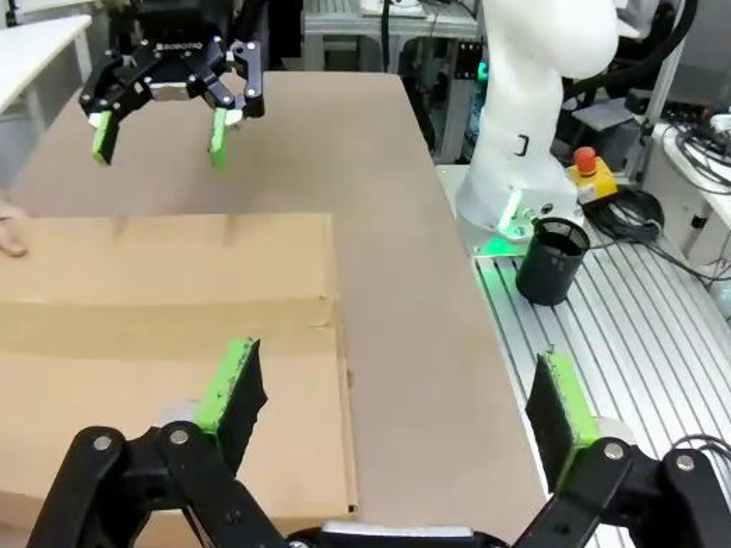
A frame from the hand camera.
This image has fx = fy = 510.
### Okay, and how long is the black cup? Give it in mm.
The longest side of the black cup is approximately 125 mm.

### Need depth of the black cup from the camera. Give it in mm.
The camera sees the black cup at a depth of 643 mm.

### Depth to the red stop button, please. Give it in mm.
In this image, the depth of the red stop button is roughly 798 mm.

